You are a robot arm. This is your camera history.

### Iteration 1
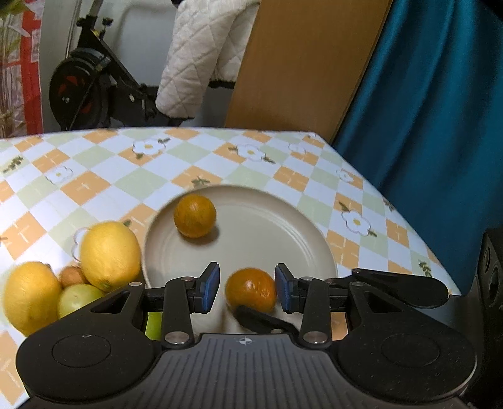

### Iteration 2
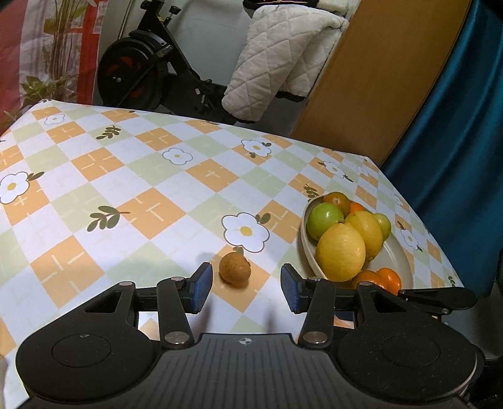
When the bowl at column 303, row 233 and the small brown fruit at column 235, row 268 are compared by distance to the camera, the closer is the small brown fruit.

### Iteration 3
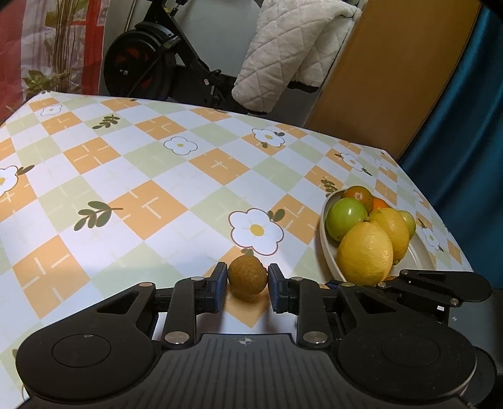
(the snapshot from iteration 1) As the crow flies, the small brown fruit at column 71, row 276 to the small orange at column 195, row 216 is 5.1 inches.
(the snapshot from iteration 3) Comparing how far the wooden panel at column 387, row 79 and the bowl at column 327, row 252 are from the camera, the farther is the wooden panel.
